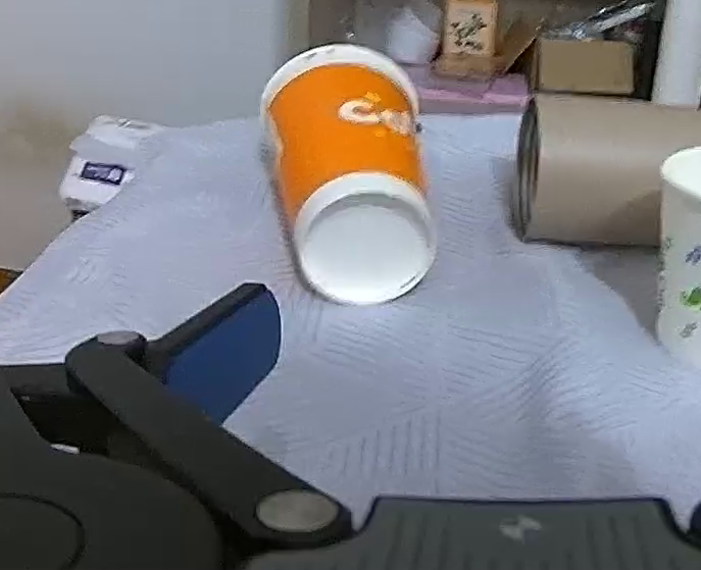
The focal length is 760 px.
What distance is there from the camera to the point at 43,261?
35.0 centimetres

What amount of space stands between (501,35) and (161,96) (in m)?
0.574

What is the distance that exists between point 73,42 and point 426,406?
112.8cm

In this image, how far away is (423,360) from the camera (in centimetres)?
29.6

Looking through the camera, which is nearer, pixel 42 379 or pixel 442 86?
pixel 42 379

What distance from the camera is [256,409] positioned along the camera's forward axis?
0.267m

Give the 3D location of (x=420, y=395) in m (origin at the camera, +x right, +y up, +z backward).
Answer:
(0.024, -0.041, -0.277)

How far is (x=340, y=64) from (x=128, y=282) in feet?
0.519

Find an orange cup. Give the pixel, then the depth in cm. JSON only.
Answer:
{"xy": [354, 189], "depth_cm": 30.5}

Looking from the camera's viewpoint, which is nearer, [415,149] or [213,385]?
[213,385]

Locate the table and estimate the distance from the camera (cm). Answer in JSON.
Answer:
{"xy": [507, 382], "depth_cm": 28.1}

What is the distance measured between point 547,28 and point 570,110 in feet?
2.104

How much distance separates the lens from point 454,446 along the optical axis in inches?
9.90

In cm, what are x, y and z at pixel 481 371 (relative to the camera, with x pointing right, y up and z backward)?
(4.8, -3.4, -28.8)

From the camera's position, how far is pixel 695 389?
0.270m

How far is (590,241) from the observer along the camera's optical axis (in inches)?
14.52

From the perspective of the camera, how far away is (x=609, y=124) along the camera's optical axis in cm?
34.1

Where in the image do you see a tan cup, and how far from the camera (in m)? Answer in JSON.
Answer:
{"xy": [607, 168], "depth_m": 0.337}

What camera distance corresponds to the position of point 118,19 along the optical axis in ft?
3.783
